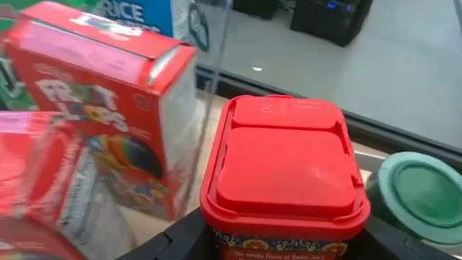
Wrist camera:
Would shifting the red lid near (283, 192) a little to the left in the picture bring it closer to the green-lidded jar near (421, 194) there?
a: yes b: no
b: no
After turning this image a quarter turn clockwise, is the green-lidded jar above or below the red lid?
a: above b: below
b: below
